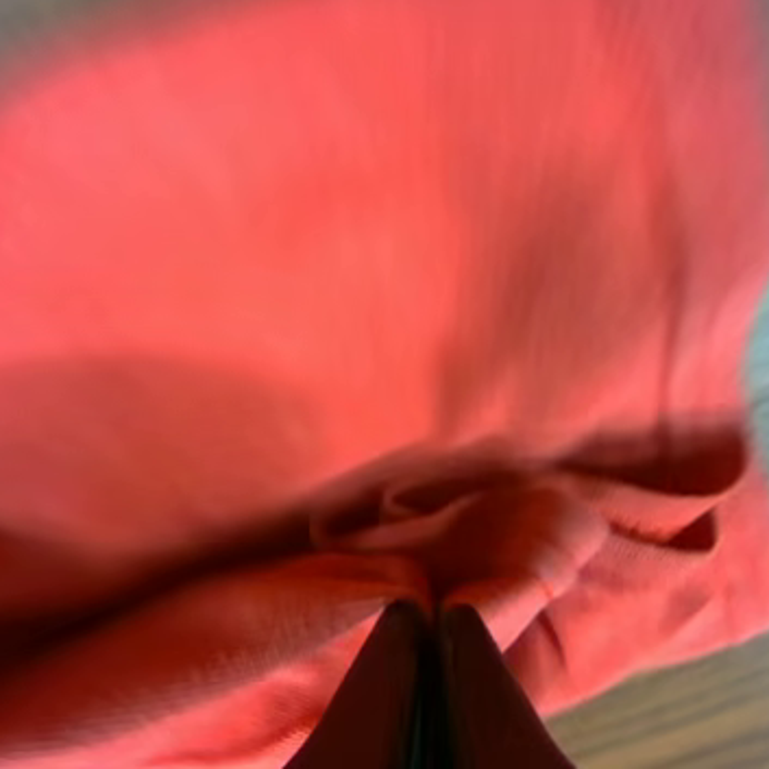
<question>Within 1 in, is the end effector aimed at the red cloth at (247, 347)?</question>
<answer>no</answer>
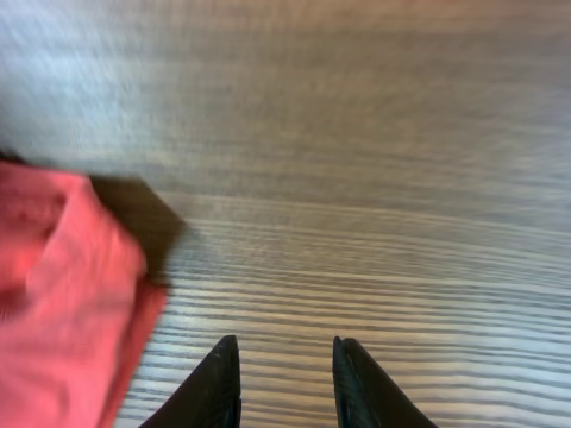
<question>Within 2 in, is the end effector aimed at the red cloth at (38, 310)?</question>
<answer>no</answer>
